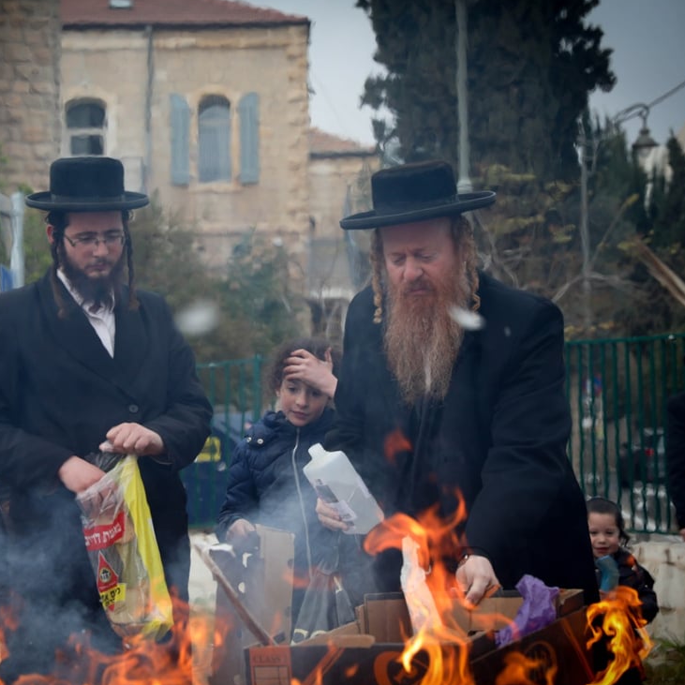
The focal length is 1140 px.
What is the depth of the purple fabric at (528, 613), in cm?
308.2
